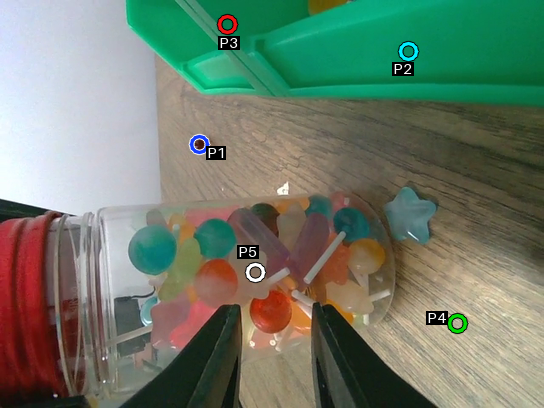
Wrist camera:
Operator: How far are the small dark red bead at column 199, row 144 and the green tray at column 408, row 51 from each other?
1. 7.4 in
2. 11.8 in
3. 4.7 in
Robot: 2
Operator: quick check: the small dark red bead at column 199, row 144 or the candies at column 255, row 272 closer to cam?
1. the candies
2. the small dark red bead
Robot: 1
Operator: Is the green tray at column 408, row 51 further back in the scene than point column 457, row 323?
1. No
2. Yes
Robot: 1
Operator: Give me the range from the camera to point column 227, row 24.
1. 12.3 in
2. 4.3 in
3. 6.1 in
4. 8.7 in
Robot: 2
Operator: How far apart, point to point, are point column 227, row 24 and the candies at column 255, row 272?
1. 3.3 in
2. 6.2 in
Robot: 1
